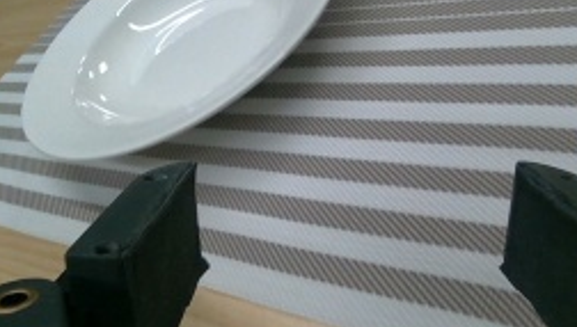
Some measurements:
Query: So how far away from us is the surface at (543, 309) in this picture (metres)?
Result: 0.084 m.
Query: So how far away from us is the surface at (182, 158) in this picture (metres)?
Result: 0.268 m.
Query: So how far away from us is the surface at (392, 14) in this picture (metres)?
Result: 0.266 m.
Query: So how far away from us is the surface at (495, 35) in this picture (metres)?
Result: 0.225 m.
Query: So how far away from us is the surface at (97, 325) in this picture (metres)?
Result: 0.070 m.
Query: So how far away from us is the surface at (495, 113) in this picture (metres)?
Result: 0.199 m.
